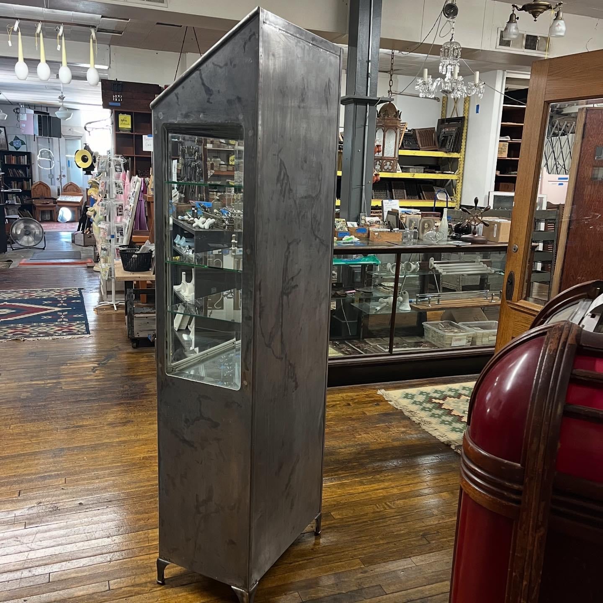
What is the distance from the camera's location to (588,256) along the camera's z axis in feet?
9.20

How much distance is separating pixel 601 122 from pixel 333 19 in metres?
4.32

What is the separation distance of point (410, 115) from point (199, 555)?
998 cm

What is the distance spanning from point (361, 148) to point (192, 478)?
426 cm

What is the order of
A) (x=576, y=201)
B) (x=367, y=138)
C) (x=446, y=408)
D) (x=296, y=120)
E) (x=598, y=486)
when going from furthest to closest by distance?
(x=367, y=138)
(x=446, y=408)
(x=576, y=201)
(x=296, y=120)
(x=598, y=486)

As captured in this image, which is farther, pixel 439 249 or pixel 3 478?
pixel 439 249

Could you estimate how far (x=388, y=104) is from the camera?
19.6ft

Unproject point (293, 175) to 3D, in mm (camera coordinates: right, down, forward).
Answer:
(-26, -421, 1929)

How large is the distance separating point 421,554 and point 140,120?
380 inches

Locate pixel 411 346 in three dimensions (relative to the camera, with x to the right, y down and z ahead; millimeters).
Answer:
(874, 363, 4605)

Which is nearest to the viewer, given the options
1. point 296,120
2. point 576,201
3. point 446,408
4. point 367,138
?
point 296,120

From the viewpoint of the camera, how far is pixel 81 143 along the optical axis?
64.2 feet

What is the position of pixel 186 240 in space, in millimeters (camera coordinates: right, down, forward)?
(-407, -215, 2049)

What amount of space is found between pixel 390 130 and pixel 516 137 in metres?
4.83

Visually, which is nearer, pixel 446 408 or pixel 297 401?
pixel 297 401

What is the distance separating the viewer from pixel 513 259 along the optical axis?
311 centimetres

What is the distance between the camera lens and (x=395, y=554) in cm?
238

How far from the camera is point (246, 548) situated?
2.00 meters

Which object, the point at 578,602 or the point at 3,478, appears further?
the point at 3,478

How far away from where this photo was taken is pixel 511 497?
1.03 m

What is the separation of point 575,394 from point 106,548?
2.06 meters

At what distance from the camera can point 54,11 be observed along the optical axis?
24.9 ft

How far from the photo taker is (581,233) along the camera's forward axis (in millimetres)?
2812
